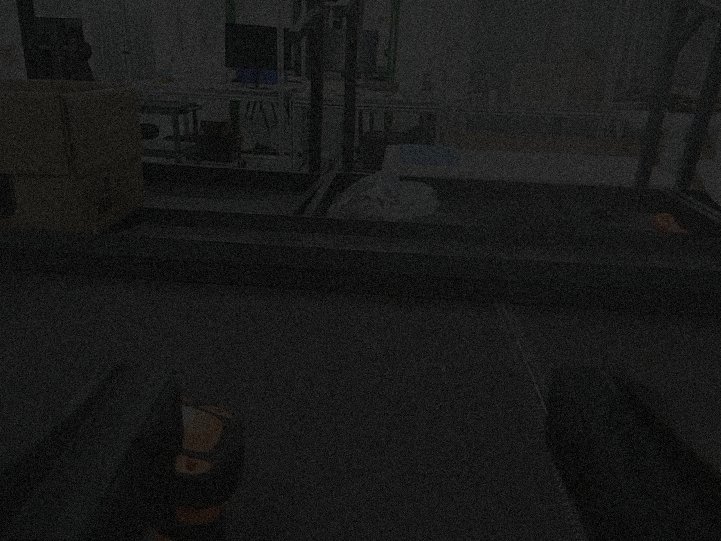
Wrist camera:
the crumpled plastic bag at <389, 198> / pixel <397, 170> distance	16.9in.
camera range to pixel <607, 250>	44.2in.
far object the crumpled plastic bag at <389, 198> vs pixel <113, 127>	The crumpled plastic bag at <389, 198>.
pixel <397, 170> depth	78.9in.
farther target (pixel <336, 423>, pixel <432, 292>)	Pixel <432, 292>.
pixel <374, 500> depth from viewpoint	20.0in.
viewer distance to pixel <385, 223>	44.9in.
